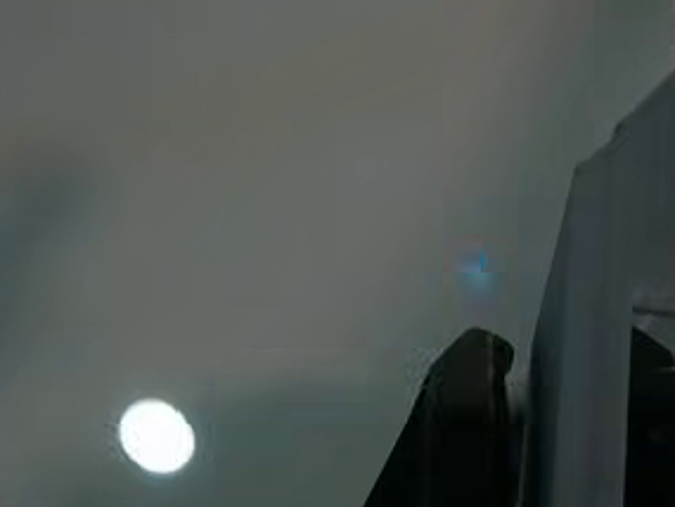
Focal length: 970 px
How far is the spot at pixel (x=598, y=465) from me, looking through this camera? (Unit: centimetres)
It's roughly 7.0 centimetres from the lens.
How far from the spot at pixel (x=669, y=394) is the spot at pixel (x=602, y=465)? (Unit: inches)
About 0.6 inches.
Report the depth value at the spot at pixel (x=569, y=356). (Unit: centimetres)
I'd estimate 7.3 centimetres.
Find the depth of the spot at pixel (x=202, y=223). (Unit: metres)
About 0.679 metres from the camera.
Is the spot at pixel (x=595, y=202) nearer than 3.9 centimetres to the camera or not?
Nope.
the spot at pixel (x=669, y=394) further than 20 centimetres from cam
Nope.
